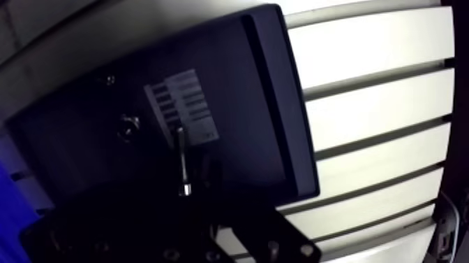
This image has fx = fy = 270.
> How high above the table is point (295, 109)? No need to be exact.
Approx. 3 centimetres.
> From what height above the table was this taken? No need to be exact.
Approx. 17 centimetres.
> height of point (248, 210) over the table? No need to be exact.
Approx. 8 centimetres.
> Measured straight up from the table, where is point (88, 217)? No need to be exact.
Approx. 9 centimetres.
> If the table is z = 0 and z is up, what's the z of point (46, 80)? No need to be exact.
Approx. 0 centimetres.
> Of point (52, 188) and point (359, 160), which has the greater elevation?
Point (52, 188).
